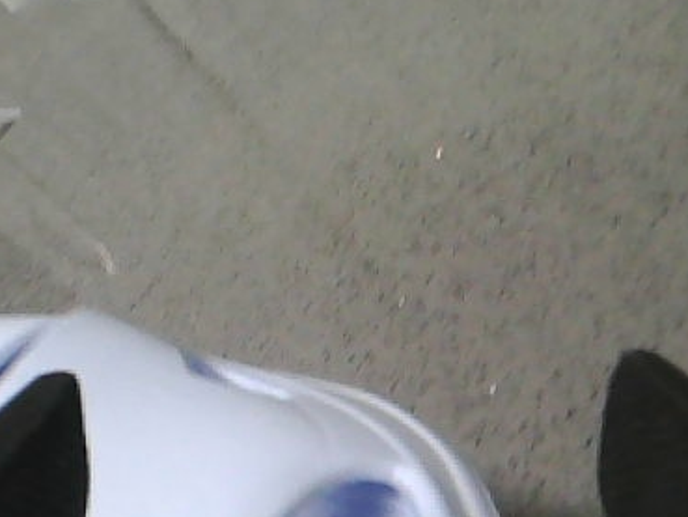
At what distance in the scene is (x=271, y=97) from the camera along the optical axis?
24.75 inches

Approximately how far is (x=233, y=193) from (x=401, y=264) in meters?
0.167

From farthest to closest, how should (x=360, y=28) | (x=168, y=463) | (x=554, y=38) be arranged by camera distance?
(x=360, y=28), (x=554, y=38), (x=168, y=463)

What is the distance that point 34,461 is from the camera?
0.097m

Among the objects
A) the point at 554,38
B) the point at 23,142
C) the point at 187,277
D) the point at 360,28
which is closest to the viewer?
the point at 554,38

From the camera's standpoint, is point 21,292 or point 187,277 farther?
point 21,292

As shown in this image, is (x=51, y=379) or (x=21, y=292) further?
(x=21, y=292)

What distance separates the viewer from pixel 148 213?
2.037 ft

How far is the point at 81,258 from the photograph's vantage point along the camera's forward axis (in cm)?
63.5

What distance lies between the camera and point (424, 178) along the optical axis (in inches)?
18.82

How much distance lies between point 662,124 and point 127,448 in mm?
282

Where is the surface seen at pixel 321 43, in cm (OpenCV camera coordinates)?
(-1.6, -15.2, 63.6)

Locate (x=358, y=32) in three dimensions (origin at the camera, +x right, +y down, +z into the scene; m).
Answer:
(0.010, -0.155, 0.618)

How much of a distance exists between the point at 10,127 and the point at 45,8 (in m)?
0.266

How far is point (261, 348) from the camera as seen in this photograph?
0.466 meters

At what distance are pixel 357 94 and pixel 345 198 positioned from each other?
0.312ft

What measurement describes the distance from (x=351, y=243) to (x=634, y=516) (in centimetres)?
37.3

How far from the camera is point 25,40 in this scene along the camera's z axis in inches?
41.03

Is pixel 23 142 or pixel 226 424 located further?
pixel 23 142

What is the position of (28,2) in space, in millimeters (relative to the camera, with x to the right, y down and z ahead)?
(-389, -316, 1111)

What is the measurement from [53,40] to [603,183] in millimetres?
752

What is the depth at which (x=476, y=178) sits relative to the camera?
454mm

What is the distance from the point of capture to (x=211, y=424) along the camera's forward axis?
243 mm
